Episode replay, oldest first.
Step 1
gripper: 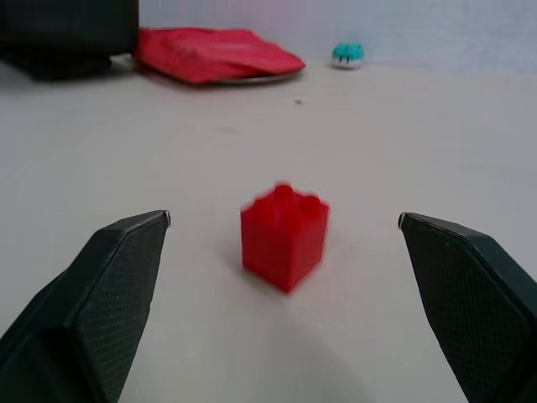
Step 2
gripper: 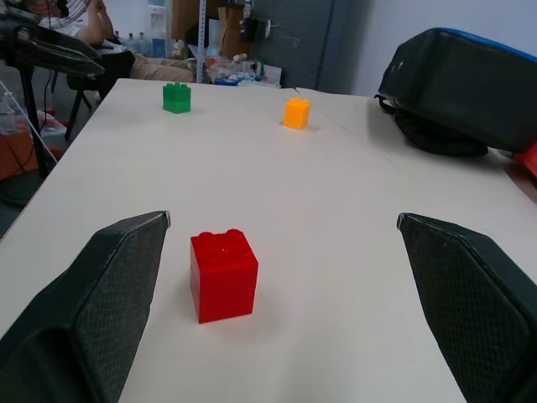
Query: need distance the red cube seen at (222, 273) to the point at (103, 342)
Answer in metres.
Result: 0.119 metres
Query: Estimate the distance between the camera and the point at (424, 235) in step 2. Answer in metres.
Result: 0.088 metres
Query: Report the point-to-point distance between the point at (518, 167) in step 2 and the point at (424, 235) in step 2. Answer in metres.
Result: 0.573 metres
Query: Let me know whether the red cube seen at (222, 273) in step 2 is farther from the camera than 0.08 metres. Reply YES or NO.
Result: YES
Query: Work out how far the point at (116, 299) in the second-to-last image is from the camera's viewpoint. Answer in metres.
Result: 0.066 metres
